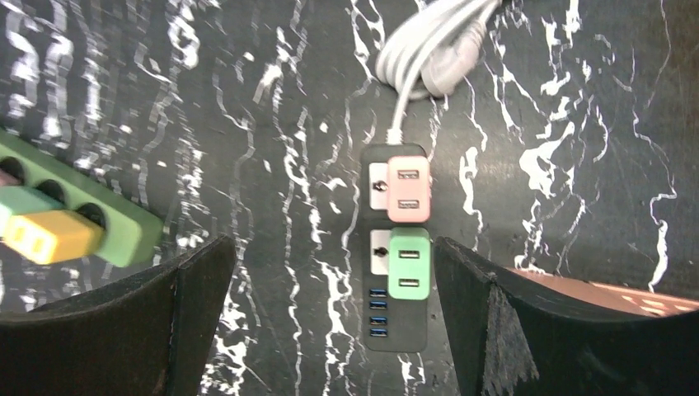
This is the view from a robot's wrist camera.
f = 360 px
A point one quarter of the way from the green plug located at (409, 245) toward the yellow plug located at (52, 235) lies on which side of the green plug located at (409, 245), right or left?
left

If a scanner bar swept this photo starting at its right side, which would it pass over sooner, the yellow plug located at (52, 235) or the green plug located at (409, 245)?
the green plug

